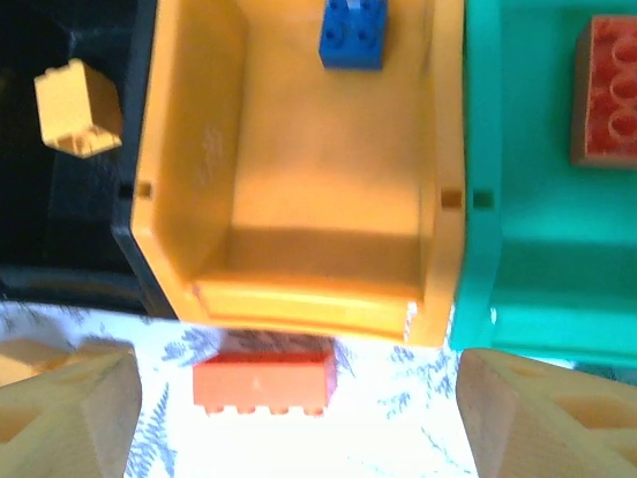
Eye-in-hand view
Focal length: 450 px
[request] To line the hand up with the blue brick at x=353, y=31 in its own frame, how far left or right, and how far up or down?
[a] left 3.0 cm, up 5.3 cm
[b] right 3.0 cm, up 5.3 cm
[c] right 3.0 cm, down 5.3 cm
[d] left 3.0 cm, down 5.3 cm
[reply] [b] right 3.0 cm, up 5.3 cm
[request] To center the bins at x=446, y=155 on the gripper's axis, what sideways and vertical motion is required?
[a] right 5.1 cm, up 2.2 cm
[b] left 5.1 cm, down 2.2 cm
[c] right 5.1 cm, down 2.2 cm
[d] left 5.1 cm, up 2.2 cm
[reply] [a] right 5.1 cm, up 2.2 cm
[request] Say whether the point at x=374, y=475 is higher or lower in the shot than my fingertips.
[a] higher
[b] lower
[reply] [b] lower
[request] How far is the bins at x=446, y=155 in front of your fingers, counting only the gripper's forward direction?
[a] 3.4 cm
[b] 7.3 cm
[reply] [b] 7.3 cm
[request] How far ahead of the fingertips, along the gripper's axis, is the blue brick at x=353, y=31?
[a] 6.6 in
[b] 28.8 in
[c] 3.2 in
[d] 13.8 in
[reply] [a] 6.6 in
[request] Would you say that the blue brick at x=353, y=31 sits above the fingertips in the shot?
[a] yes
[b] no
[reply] [a] yes
